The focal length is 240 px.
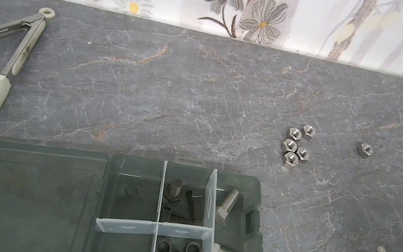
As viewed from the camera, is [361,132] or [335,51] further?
[335,51]

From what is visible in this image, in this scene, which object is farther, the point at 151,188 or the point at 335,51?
the point at 335,51

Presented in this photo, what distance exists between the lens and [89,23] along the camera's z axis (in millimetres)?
479

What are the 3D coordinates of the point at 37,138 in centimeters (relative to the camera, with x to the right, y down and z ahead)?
(-22.5, 1.8, 34.1)

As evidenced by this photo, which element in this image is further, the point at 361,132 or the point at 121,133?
the point at 361,132

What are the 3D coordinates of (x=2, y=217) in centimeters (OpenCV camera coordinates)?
(-23.1, 10.1, 28.2)

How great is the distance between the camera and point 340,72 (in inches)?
23.11

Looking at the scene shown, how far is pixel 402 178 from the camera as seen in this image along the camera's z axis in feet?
1.489

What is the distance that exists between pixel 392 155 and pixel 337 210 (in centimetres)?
20.7

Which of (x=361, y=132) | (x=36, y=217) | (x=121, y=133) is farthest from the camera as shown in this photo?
(x=361, y=132)

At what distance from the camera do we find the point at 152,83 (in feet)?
1.433

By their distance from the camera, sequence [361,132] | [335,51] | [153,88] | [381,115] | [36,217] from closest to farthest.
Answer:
[36,217]
[153,88]
[361,132]
[381,115]
[335,51]

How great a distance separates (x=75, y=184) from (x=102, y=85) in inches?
6.37

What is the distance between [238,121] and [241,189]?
0.132 meters

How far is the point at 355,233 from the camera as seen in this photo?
0.371 metres

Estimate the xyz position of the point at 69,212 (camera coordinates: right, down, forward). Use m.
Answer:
(-0.164, 0.101, 0.300)

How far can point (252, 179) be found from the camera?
0.327 meters

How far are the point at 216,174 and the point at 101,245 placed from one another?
159 millimetres

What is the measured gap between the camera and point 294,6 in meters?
0.545

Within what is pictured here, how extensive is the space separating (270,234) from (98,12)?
19.40 inches

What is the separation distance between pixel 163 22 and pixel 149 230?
423 millimetres

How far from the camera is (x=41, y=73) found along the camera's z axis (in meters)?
0.397

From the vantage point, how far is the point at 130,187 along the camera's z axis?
330 millimetres
